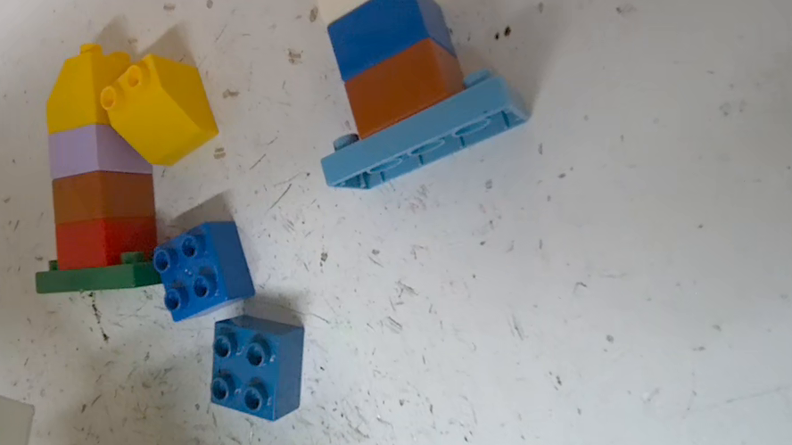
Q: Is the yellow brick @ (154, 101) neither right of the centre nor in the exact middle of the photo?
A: yes
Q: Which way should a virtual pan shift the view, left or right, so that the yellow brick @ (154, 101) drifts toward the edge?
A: right
